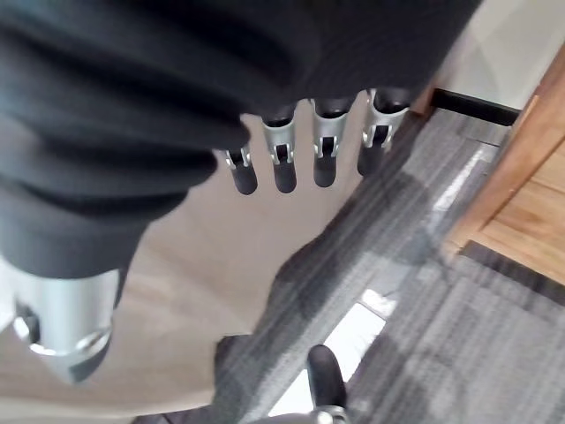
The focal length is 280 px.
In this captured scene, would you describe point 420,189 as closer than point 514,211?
No

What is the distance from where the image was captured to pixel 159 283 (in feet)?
1.17

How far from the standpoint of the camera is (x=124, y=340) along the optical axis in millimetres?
349

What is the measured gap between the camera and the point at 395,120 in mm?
122

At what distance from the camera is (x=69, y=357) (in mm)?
125

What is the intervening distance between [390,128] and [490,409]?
24.36 inches

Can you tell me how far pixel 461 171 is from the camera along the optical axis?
27.10 inches

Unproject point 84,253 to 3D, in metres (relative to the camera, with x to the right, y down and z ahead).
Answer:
(-0.060, 0.009, 0.091)

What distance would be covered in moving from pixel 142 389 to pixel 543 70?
0.97 m

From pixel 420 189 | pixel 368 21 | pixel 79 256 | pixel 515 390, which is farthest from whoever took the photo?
pixel 420 189

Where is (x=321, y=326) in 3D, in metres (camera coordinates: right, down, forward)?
(0.115, 0.221, 0.610)

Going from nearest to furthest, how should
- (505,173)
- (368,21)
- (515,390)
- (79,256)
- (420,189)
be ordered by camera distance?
(368,21)
(79,256)
(505,173)
(515,390)
(420,189)

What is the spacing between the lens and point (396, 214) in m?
0.68

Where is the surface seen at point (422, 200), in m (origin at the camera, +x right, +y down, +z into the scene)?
(0.373, -0.060, 0.682)

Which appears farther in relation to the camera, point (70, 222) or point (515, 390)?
point (515, 390)

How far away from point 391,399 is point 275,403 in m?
0.23

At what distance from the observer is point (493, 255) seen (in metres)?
0.60

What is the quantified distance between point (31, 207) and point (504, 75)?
91.2 centimetres

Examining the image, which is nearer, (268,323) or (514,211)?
(514,211)

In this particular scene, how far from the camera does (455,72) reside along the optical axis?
720 mm

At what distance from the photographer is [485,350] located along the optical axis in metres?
0.53

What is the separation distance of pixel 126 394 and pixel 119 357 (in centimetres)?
5.1
